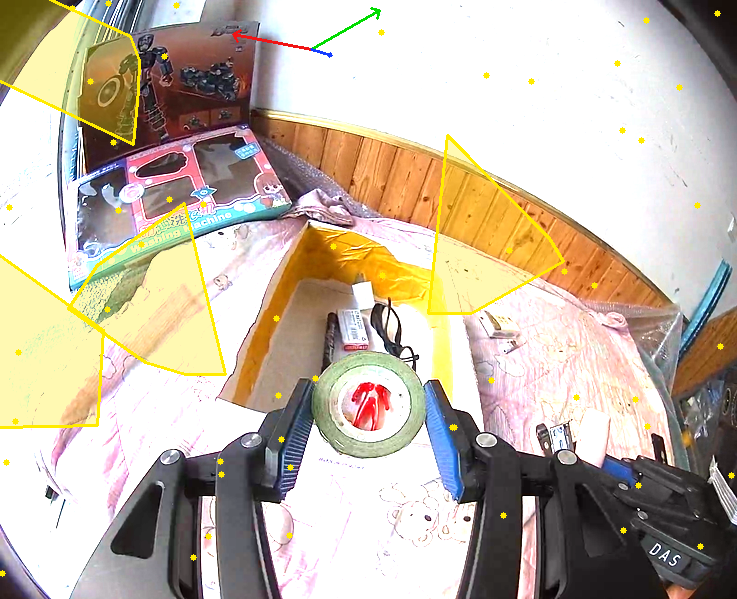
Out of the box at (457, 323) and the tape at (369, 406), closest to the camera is the tape.
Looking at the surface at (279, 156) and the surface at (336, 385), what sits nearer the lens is the surface at (336, 385).
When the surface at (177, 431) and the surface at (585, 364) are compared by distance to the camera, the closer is the surface at (177, 431).
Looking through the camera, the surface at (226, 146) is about 51.7 cm away.
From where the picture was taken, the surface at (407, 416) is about 11.6 cm away.
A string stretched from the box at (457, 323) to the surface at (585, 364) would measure 49.4 cm.
